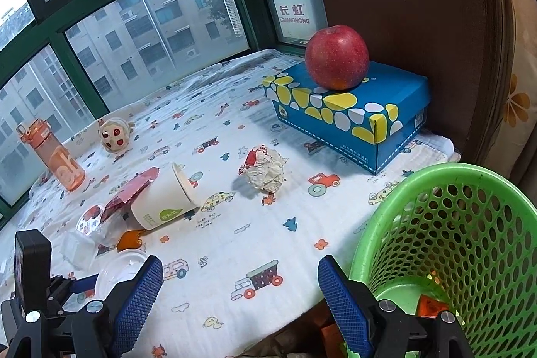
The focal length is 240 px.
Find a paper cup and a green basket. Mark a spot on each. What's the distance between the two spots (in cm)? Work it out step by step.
Paper cup: pixel (169, 197), depth ≈ 30.0 cm
Green basket: pixel (431, 250), depth ≈ 25.5 cm
Gap across the image ≈ 37.7 cm
Depth gap = 30.0 − 25.5 = 4.5 cm
Total distance = √(gap across the image² + depth gap²) = √(37.7² + 4.5²) = 38.0 cm
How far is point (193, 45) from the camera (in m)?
0.694
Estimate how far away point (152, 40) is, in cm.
62.0
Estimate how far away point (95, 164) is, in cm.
57.8
